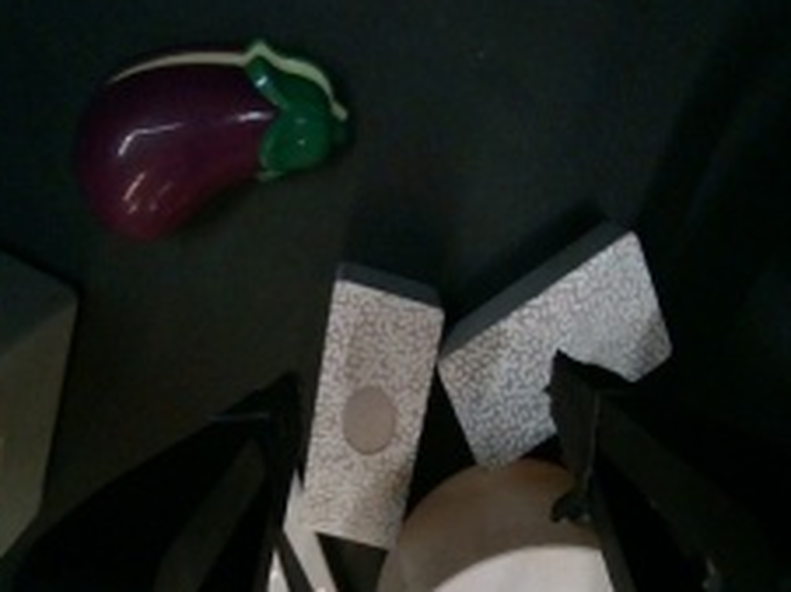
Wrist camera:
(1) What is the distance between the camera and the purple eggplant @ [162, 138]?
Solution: 15.3cm
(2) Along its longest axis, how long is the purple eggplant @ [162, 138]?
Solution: 7.4cm
